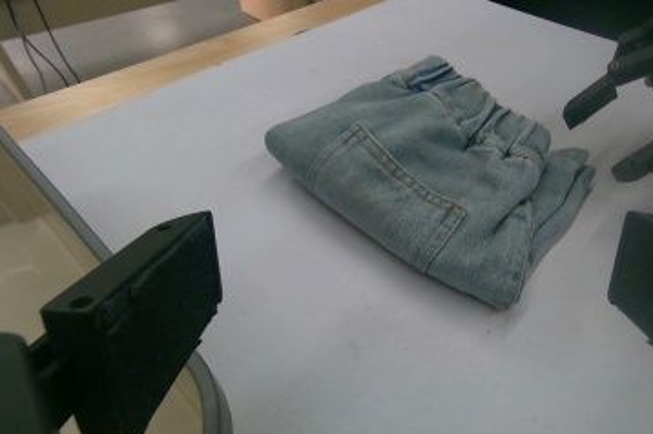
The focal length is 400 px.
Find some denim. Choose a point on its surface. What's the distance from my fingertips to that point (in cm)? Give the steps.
Where the fingertips would meet: pixel (407, 226), depth ≈ 11.2 cm
Denim: pixel (435, 168), depth ≈ 26.6 cm
Ahead = object depth - fingertip depth = 26.6 - 11.2 = 15.4 cm
Right of the fingertips ≈ 3.2 cm
Down from the fingertips ≈ -3.6 cm
Straight-line distance = sqrt(ahead^2 + right^2 + down^2) = sqrt(15.4^2 + 3.2^2 + (-3.6)^2) = 16.1 cm
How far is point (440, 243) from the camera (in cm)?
22.9
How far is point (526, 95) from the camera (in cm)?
40.8
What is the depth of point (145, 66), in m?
0.448
